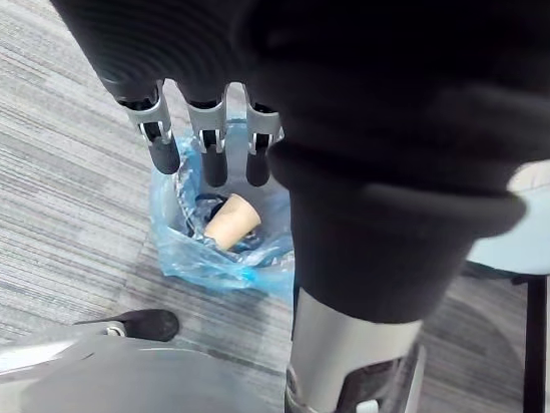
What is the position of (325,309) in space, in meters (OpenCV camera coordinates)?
(0.012, 0.024, 0.071)

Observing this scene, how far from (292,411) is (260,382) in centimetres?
55.3

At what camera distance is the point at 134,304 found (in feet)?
1.766

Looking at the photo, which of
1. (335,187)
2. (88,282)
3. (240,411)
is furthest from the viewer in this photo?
(88,282)

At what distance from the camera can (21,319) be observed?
0.471m

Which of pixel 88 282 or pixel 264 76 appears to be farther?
pixel 88 282

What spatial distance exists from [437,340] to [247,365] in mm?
505

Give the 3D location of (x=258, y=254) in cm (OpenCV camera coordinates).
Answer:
(-2.2, 6.5, 40.8)

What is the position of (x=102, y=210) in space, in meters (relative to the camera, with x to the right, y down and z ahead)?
(-0.322, 0.007, 0.565)

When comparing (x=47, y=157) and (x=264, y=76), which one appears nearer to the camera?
(x=264, y=76)

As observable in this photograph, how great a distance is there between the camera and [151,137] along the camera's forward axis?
14.8cm

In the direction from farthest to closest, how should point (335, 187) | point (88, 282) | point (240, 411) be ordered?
point (88, 282) > point (240, 411) > point (335, 187)

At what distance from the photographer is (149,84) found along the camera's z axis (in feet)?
0.318

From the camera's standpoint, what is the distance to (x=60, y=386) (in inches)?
4.16

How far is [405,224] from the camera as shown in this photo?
0.168ft

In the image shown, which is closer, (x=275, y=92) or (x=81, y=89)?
(x=275, y=92)

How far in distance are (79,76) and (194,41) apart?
0.709 metres

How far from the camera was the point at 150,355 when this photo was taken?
13.9cm

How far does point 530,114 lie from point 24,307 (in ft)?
2.105

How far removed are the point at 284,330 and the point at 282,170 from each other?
0.630 m

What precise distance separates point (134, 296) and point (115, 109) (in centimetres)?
37.8

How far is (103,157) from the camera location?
0.594 m

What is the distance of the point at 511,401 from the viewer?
80.1 cm
